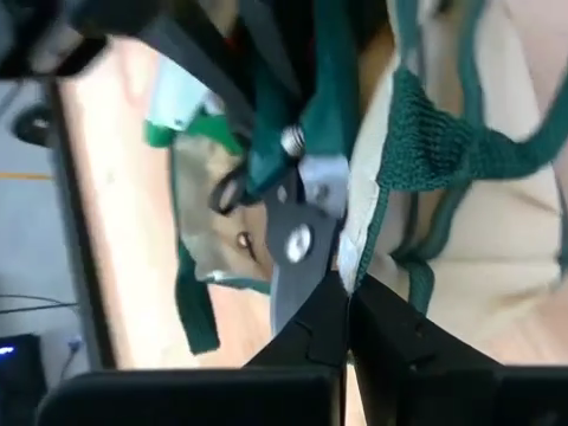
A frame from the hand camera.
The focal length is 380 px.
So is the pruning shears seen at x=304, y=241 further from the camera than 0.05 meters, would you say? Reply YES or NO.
YES
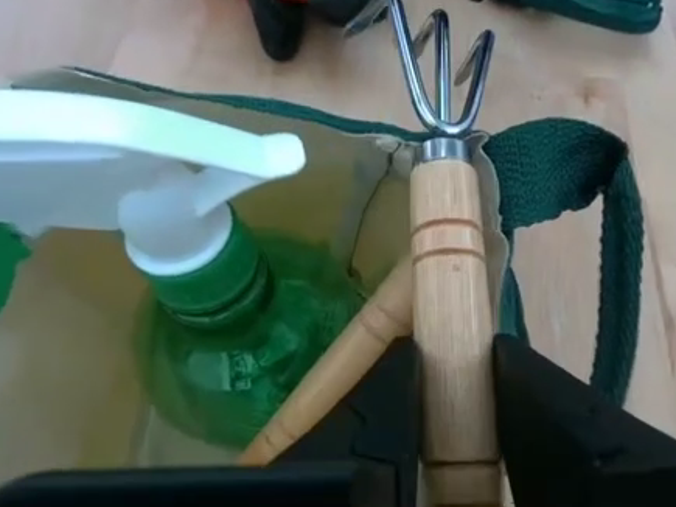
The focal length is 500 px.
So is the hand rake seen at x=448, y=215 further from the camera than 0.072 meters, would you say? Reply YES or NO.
YES
